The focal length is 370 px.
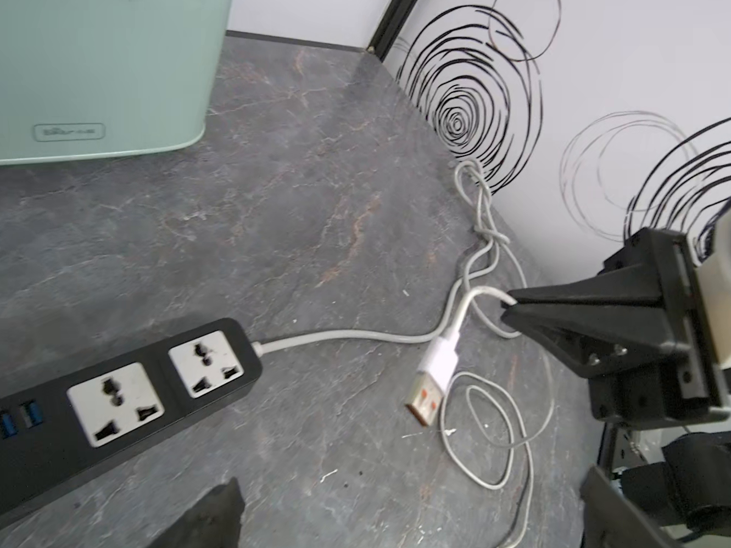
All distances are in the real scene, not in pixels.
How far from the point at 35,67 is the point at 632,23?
68.4 centimetres

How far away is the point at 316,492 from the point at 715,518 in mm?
413

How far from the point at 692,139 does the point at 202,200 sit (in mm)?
663

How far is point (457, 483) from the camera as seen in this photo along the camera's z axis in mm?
328

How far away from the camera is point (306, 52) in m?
0.590

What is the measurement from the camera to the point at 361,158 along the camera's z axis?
20.49 inches

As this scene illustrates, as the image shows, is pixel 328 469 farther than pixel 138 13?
Yes

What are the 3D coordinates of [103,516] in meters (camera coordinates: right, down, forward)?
(-0.141, 0.125, 0.215)

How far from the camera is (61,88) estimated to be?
0.254m

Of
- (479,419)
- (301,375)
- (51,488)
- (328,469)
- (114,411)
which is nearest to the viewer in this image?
(51,488)

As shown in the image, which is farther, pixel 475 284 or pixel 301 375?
pixel 475 284

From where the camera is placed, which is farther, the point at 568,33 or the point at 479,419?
the point at 568,33

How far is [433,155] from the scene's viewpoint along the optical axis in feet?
2.099

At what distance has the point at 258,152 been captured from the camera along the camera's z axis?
425 mm

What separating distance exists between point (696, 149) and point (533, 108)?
25.5cm

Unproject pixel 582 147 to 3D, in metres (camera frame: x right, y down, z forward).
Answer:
(0.373, -0.202, 0.600)

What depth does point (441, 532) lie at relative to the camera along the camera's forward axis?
29.8 cm

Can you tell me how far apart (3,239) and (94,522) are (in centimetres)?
17.6

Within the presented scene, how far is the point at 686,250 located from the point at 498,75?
0.566 metres

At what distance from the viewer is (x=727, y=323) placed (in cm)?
15.7

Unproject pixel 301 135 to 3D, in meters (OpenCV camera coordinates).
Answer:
(-0.076, -0.160, 0.479)

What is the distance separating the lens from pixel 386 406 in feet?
1.105

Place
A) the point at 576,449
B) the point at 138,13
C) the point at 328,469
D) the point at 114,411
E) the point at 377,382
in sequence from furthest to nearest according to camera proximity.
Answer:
the point at 576,449 > the point at 377,382 > the point at 328,469 > the point at 138,13 > the point at 114,411
